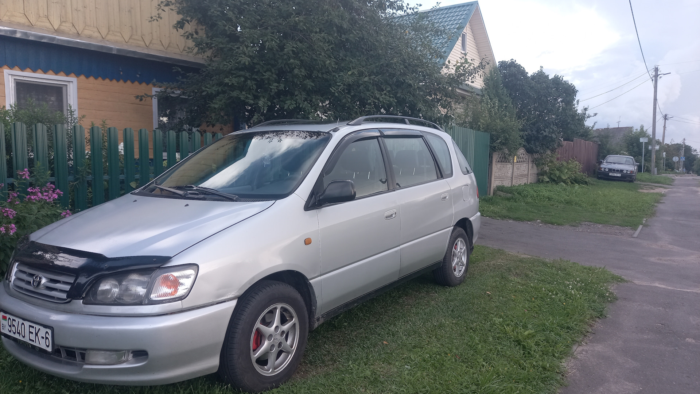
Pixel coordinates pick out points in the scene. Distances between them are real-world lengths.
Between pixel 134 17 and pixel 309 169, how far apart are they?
6.79 meters

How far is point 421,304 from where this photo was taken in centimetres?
499

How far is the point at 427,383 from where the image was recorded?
334 centimetres

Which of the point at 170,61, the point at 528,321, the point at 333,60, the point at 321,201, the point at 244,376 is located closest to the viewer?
the point at 244,376

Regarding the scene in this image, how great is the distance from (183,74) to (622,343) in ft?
27.4

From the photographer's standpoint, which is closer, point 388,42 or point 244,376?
point 244,376

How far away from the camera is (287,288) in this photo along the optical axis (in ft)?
10.6

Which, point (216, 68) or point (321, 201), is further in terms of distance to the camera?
point (216, 68)

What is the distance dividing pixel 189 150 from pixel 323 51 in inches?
90.3

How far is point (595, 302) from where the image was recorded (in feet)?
17.1

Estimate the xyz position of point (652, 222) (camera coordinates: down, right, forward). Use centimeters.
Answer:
(60, 717, 1177)

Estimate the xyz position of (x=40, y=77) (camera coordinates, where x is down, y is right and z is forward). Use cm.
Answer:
(-188, -486, 780)

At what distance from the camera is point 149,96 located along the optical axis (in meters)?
8.36

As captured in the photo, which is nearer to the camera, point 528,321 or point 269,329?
point 269,329

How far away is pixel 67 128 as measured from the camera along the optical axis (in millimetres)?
6609

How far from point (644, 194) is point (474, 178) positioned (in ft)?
51.9

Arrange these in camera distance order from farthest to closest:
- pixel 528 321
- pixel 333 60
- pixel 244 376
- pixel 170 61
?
1. pixel 170 61
2. pixel 333 60
3. pixel 528 321
4. pixel 244 376

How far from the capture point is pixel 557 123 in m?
19.8

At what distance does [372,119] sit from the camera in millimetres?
5387

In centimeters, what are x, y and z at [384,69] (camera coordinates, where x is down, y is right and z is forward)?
(-197, 53, 766)

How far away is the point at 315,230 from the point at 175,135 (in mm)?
3953

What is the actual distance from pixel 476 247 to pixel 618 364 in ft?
13.1

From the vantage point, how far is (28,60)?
25.1 ft
